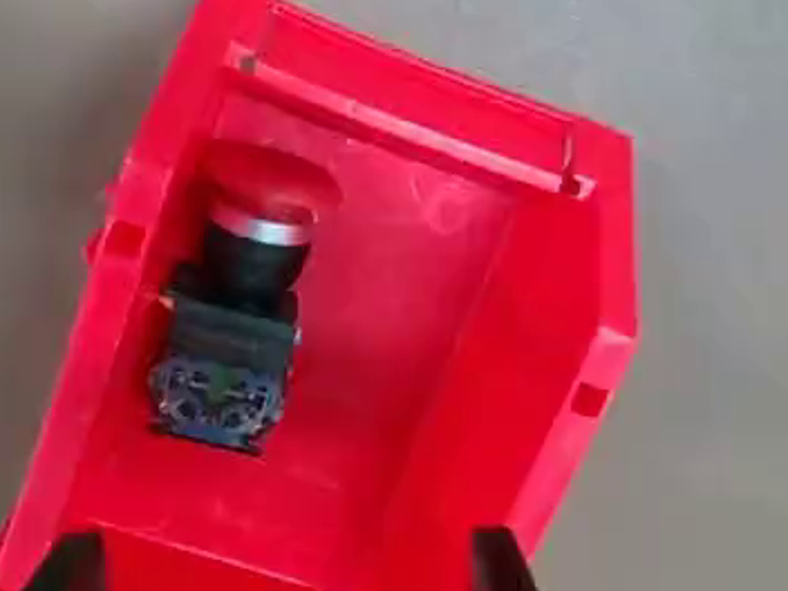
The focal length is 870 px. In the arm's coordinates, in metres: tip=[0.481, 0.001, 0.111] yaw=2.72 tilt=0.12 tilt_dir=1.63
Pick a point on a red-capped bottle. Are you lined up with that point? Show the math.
Red-capped bottle: at (238, 310)
Spot straight below the gripper: (293, 402)
Error right in the picture ~ -0.014 m
Error up in the picture ~ 0.026 m
Picture right, in the arm's axes = (cos(yaw), sin(yaw)) = (cos(2.72), sin(2.72)) = (-0.912, 0.409)
Picture up, in the arm's axes = (-sin(yaw), cos(yaw)) = (-0.409, -0.912)
Move = error right * picture right + error up * picture up = -0.014 * (-0.912, 0.409) + 0.026 * (-0.409, -0.912) = (0.002, -0.029) m
Target = tip + move = (0.481, 0.001) + (0.002, -0.029) = (0.483, -0.028) m
Distance to move = sqrt(0.002**2 + (-0.029)**2) = 0.029 m
Lined up (within 0.02 m)? 0.029 >= 0.02, so no
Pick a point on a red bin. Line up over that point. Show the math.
Red bin: at (361, 473)
Spot straight below the gripper: (293, 402)
Error right in the picture ~ 0.020 m
Error up in the picture ~ -0.034 m
Picture right, in the arm's axes = (cos(yaw), sin(yaw)) = (cos(2.72), sin(2.72)) = (-0.912, 0.409)
Picture up, in the arm's axes = (-sin(yaw), cos(yaw)) = (-0.409, -0.912)
Move = error right * picture right + error up * picture up = 0.020 * (-0.912, 0.409) + (-0.034) * (-0.409, -0.912) = (-0.004, 0.039) m
Target = tip + move = (0.481, 0.001) + (-0.004, 0.039) = (0.477, 0.040) m
Distance to move = sqrt((-0.004)**2 + 0.039**2) = 0.039 m
Lined up before moving (within 0.02 m)? 0.039 >= 0.02, so no
